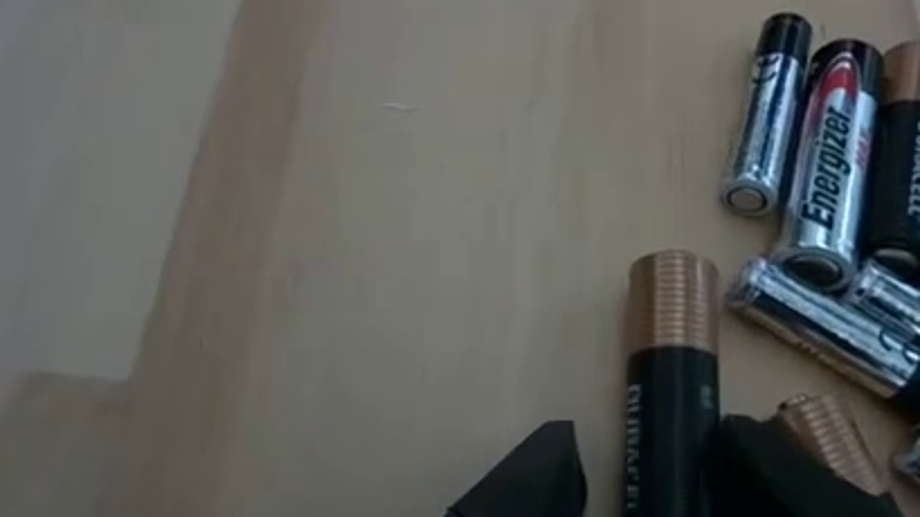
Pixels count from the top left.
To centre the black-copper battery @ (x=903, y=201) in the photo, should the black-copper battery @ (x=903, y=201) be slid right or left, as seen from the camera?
Left

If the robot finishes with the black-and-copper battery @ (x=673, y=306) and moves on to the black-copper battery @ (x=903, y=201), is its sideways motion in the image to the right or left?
Right

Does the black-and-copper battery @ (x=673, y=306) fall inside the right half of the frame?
Yes

